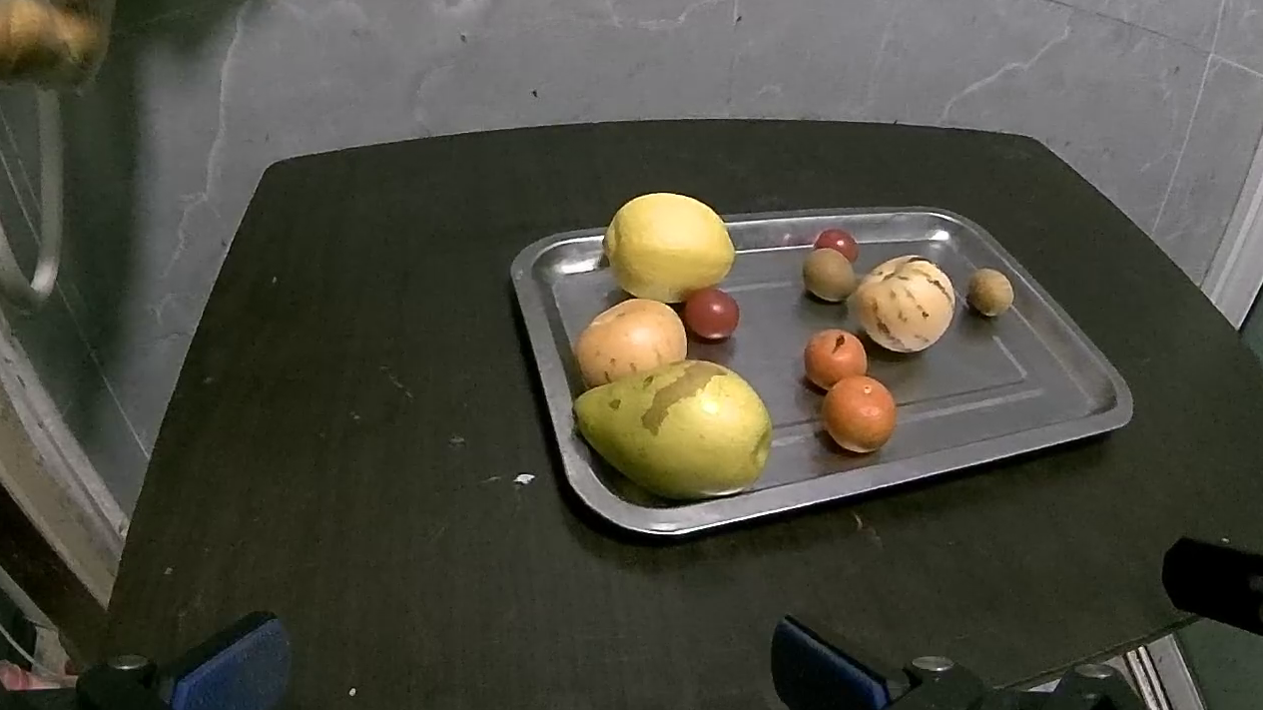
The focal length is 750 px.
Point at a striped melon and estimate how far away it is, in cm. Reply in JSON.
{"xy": [909, 305], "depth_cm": 31.2}
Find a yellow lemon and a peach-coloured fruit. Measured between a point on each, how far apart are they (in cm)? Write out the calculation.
Yellow lemon: at (669, 248), depth ≈ 33.6 cm
Peach-coloured fruit: at (629, 345), depth ≈ 29.5 cm
Difference across the image ≈ 5.7 cm
Depth difference = 33.6 − 29.5 = 4.1 cm
Straight-line distance = √(difference across the image² + depth difference²) = √(5.7² + 4.1²) = 7.0 cm
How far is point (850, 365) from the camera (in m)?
0.308
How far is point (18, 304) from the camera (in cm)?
39.7
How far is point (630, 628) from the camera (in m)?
0.250
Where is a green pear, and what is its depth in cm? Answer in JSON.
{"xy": [677, 429], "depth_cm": 25.4}
